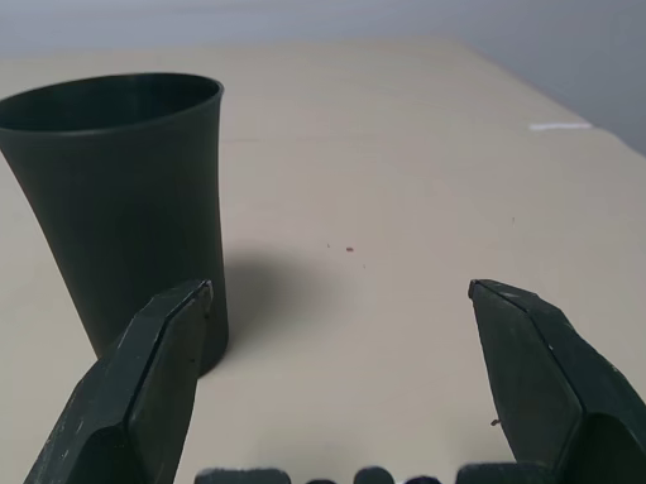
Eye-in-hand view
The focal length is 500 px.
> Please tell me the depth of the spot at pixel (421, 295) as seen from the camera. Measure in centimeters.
~26.7 cm.
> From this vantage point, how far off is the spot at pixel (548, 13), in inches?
~39.2 in.
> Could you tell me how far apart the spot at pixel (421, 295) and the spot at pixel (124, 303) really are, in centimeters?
~15.2 cm.
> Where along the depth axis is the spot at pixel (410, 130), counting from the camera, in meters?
~0.509 m.
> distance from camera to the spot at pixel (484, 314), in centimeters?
~11.6 cm.
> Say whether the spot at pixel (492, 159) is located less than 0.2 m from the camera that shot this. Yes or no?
No.
